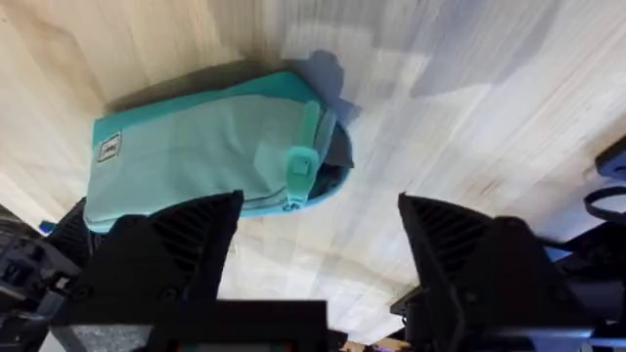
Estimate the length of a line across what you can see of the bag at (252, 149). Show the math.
Physical size ≈ 19.9 cm
Opposite edges: (88, 190), (343, 127)
Apparent size = √((343 - 88)² + (190 - 127)²) = 263 px
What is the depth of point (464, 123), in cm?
25.1
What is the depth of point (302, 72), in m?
0.24
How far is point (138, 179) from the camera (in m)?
0.25
